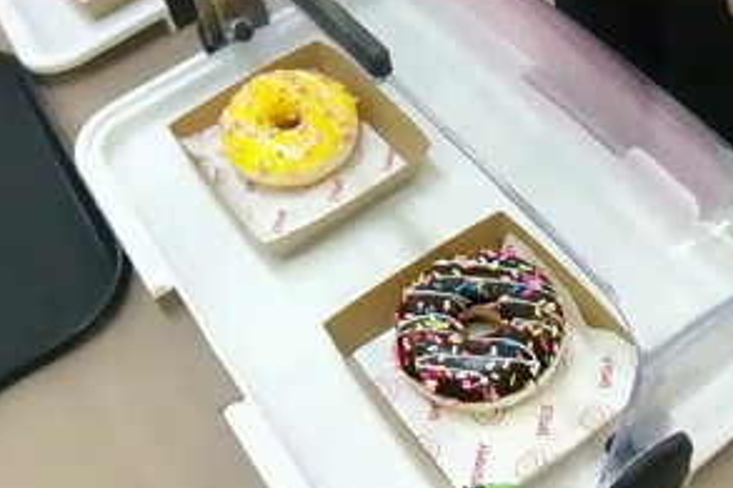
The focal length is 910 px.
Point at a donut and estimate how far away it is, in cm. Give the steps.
Location: (288, 128)
Edges: (221, 128), (358, 128)
Size in the image = 358 - 221 = 137 px
Real size ≈ 9.3 cm
Depth = focal length × real size / size in the image = 910 × 9.3 / 137 = 61.8 cm
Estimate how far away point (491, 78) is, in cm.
39.6
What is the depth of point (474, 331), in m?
0.480
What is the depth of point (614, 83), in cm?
39.3
